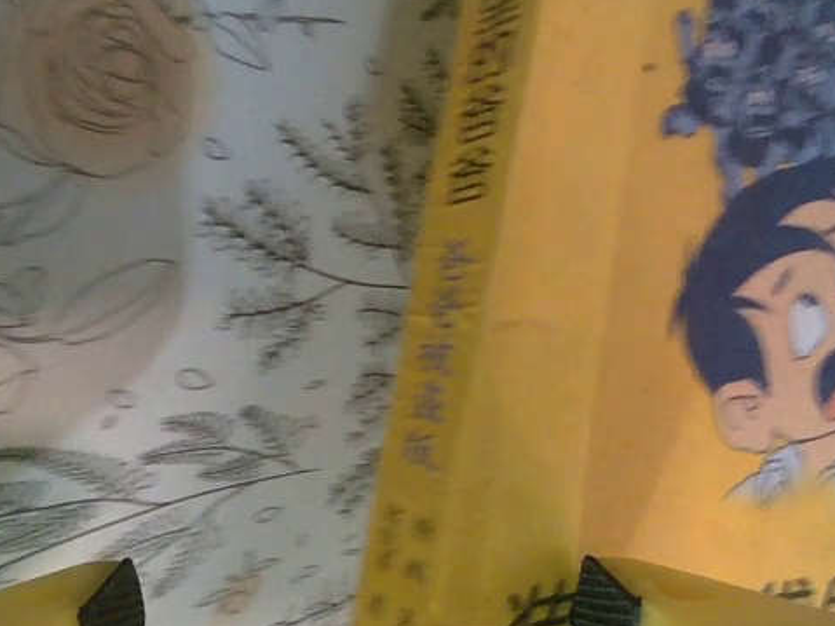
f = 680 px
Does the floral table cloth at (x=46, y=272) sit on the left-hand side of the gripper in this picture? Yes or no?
Yes.
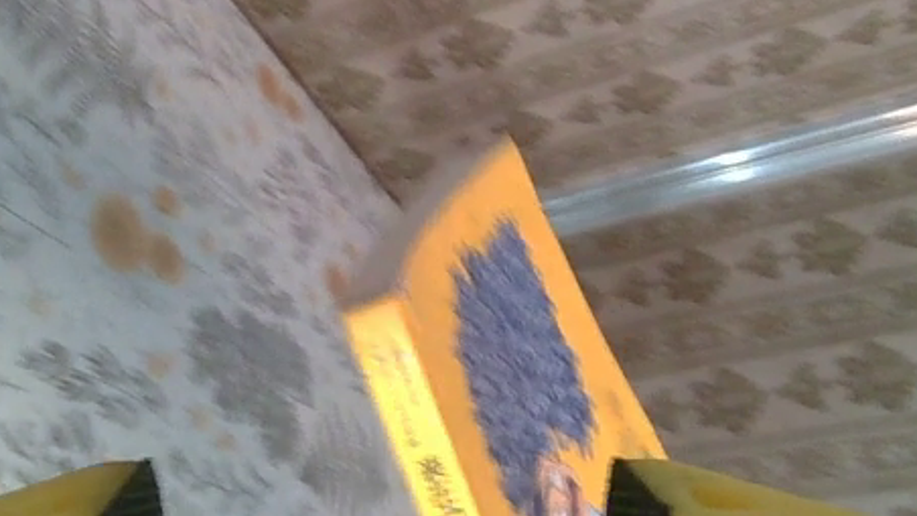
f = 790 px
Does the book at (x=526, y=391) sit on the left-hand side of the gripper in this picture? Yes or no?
No.
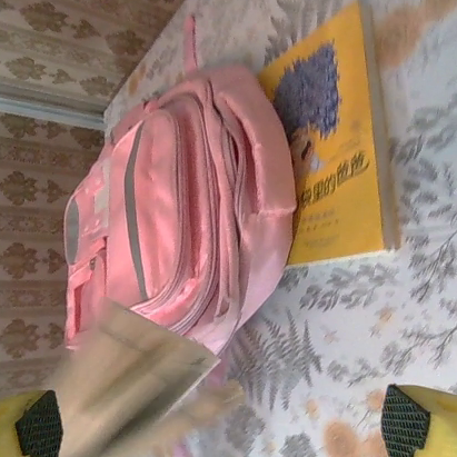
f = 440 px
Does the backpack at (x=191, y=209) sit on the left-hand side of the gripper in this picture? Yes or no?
Yes.
